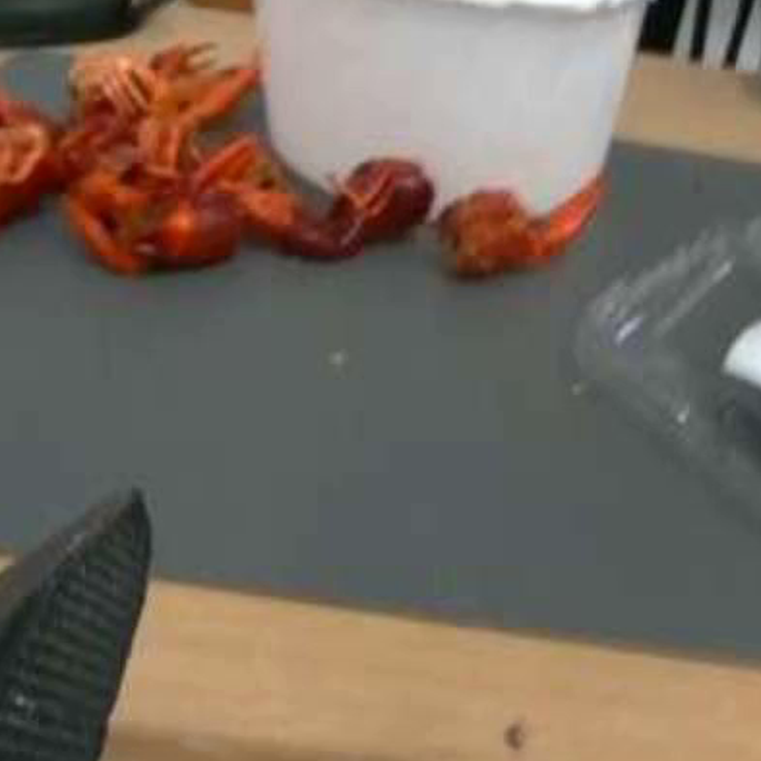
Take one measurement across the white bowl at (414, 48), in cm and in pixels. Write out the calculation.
Physical span ≈ 18.1 cm
Opposite edges: (256, 20), (623, 87)
Apparent span = √((623 - 256)² + (87 - 20)²) = 373 px
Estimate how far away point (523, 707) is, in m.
0.237
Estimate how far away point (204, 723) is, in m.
0.223
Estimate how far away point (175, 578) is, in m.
0.258
